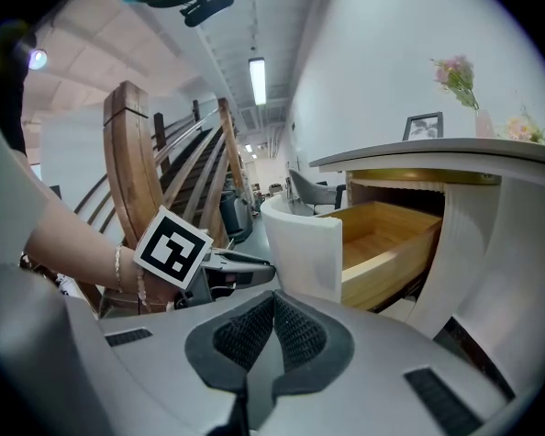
Please tell me the depth of point column 299, row 105 as seen from the camera.
(1) 2.1 metres
(2) 3.1 metres
-> 1
How far does the camera sit from point column 371, row 129?
(1) 0.8 metres
(2) 1.8 metres
(3) 1.2 metres
-> 1
distance from camera to point column 219, row 145?
(1) 2.7 metres
(2) 1.1 metres
(3) 1.7 metres
(4) 0.7 metres
-> 3
What's the camera depth reading for point column 217, row 139?
(1) 18.7 metres
(2) 2.0 metres
(3) 8.9 metres
(4) 4.3 metres
-> 2
